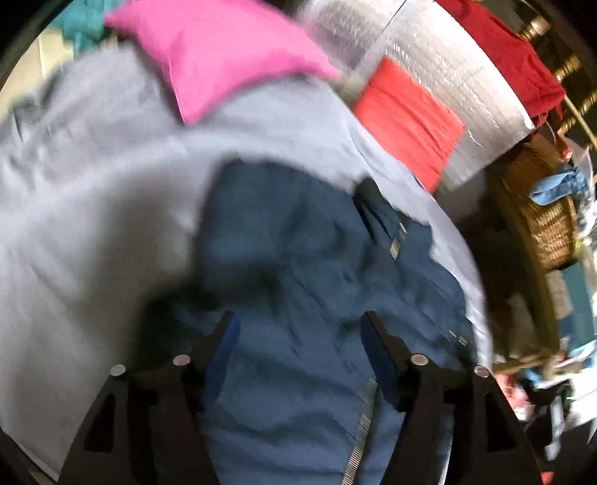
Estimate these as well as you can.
Tell me the distance from the camera to pixel (x=294, y=147). [centimetres] about 36 cm
How far do you reckon pixel (x=157, y=376) is from pixel (x=148, y=87)? [centimetres] about 43 cm
Pixel (x=167, y=247): more than 30 cm from the lens or not? True or false? false
Is pixel (x=157, y=376) or is pixel (x=148, y=87) the farther one from the camera? pixel (x=148, y=87)
I'd like the distance from the camera to pixel (x=106, y=296). [centimetres] about 14 cm
Can you estimate how far pixel (x=167, y=247) is from pixel (x=220, y=196)? [centimetres] about 7 cm
